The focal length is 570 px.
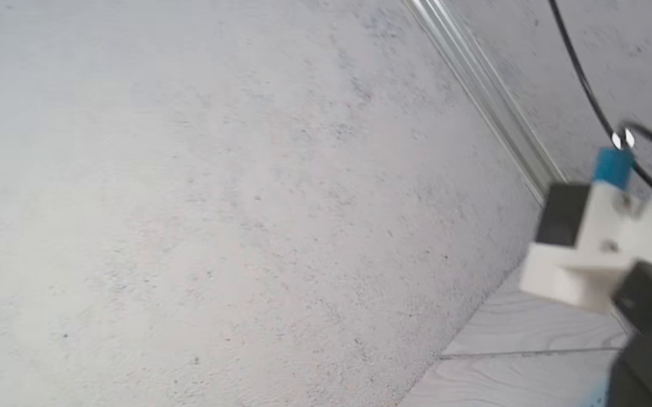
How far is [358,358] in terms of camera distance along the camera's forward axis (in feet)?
2.055

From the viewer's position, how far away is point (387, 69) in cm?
74.8

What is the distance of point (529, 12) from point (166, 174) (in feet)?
1.445

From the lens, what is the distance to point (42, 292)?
552 mm

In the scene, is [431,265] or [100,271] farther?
[431,265]

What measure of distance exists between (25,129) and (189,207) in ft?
0.481

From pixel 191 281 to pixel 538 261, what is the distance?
44.4 centimetres

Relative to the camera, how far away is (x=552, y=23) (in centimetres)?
67.8

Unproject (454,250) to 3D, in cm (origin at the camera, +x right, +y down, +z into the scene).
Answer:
(16.5, 5.7, 70.7)

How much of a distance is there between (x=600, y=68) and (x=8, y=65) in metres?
0.596

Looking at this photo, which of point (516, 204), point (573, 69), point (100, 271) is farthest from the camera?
point (516, 204)

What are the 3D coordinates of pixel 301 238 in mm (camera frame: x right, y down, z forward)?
(-22, 41, 648)

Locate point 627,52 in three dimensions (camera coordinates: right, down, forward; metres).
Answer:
(0.330, -0.150, 0.624)

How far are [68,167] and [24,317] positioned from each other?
135 millimetres

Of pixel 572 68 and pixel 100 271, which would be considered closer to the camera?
pixel 100 271

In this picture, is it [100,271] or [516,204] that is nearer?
[100,271]

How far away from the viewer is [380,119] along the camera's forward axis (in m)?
0.725

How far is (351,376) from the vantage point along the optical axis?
0.619 meters

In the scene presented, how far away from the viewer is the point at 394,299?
0.662 meters

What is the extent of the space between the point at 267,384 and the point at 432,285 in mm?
231

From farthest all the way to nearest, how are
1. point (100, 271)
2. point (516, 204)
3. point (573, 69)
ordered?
point (516, 204) > point (573, 69) > point (100, 271)

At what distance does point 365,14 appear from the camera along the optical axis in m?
0.759

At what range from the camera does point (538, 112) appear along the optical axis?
29.41 inches
